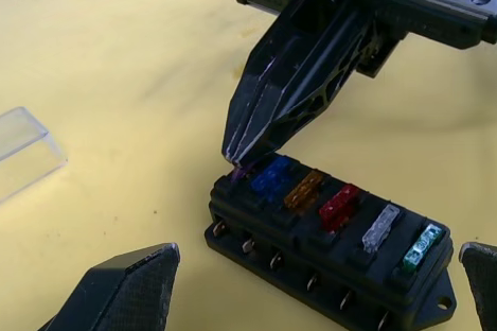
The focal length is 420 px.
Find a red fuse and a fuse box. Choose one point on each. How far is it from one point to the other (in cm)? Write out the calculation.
Red fuse: at (338, 209), depth ≈ 15.3 cm
Fuse box: at (359, 257), depth ≈ 14.4 cm
Offset across the image ≈ 1.8 cm
Depth offset = 15.3 - 14.4 = 0.9 cm
Distance = sqrt(offset across the image^2 + depth offset^2) = sqrt(1.8^2 + 0.9^2) = 2.0 cm
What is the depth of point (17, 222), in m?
0.190
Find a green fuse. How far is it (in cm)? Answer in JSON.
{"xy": [432, 232], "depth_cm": 14.6}
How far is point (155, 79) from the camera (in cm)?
25.3
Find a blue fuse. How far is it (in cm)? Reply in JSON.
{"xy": [267, 185], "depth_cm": 16.4}
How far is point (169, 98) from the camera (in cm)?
24.1
